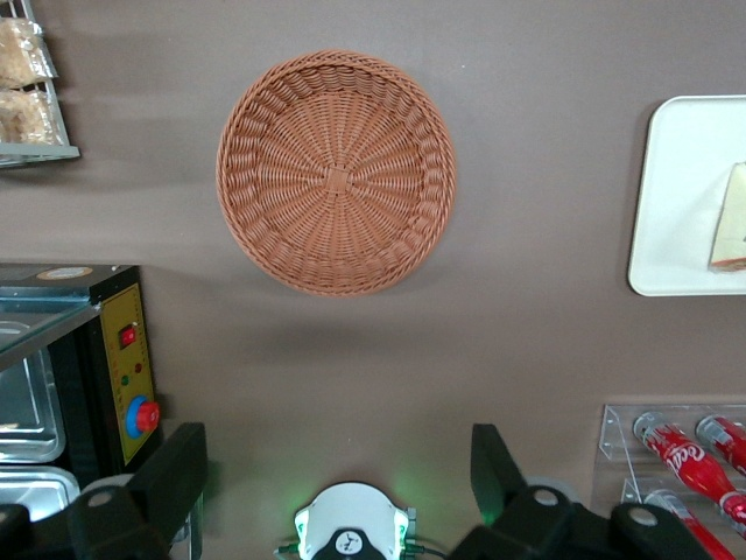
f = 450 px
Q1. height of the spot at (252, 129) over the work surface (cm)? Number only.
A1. 3.4

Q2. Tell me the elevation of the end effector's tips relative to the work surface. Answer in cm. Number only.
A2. 47.8

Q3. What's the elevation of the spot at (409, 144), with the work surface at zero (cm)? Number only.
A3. 1.6

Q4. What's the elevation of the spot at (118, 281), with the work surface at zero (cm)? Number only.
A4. 6.0

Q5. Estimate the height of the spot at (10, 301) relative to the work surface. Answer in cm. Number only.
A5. 12.2

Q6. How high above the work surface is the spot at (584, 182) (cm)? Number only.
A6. 0.0

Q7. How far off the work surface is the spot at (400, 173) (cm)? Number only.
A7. 1.5

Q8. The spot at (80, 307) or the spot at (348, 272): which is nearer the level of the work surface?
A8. spot at (348, 272)

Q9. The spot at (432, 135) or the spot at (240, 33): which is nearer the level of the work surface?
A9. spot at (240, 33)

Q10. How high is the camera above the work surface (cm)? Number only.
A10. 62.1

